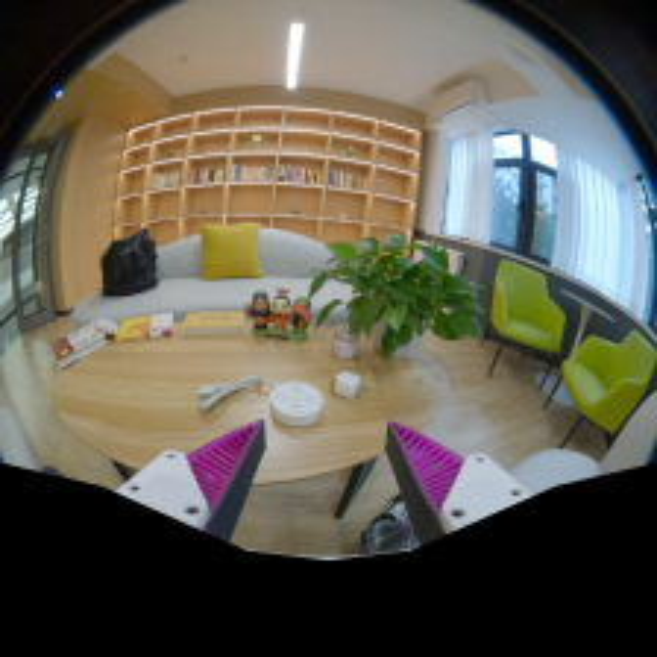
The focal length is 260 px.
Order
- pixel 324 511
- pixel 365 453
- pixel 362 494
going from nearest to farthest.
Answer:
pixel 365 453 → pixel 324 511 → pixel 362 494

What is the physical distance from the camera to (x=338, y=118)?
2.283 metres

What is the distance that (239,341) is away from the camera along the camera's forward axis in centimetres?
70.7

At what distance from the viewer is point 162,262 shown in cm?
141.0

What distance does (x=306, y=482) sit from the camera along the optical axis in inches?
31.11

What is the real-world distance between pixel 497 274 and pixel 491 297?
18.39 inches

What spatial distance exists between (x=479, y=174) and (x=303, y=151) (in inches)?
80.60

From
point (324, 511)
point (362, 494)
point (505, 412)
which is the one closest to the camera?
point (324, 511)

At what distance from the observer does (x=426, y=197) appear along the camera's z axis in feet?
9.158

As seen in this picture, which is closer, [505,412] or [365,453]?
[365,453]

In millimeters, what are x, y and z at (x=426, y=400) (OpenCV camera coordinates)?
(225, 167, 544)

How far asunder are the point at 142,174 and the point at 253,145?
1.552m

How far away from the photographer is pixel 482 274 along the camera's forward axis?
6.713ft

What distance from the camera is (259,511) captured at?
2.127ft

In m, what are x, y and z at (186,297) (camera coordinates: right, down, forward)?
(-0.691, -0.145, 1.104)

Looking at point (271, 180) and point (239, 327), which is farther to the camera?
point (271, 180)

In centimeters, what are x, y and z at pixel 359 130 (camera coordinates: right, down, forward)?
(37.7, -244.3, 246.2)

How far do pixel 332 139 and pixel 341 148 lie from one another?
0.167m

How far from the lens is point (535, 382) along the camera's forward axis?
146.2cm

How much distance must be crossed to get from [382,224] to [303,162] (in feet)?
4.084

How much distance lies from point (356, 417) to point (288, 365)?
0.757 feet

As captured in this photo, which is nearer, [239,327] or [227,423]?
[227,423]

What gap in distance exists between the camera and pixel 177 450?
331 millimetres
